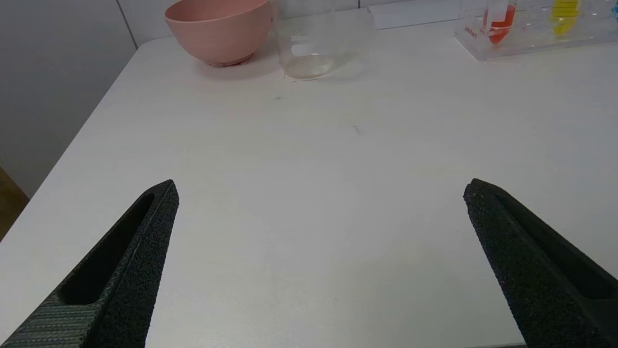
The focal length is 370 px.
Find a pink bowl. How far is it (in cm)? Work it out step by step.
Pixel: (219, 27)
Edges: (172, 33), (267, 33)
Size in pixels = 267 - 172 = 95 px
Actual size ≈ 12.3 cm
Depth = focal length × actual size / size in pixels = 370 × 12.3 / 95 = 47.9 cm
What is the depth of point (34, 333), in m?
0.066
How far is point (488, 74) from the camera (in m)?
0.397
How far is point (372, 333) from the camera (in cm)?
21.7
